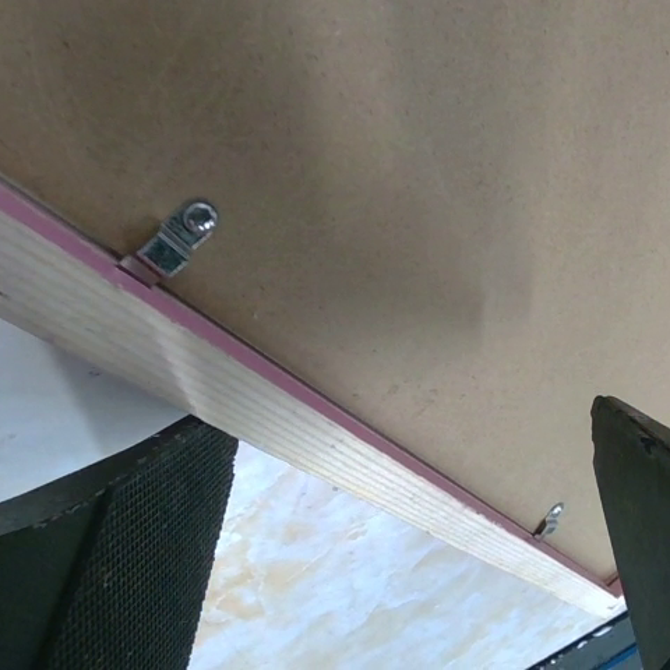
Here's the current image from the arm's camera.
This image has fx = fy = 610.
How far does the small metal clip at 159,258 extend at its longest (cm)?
I'd put the small metal clip at 159,258 at 2.0 cm.
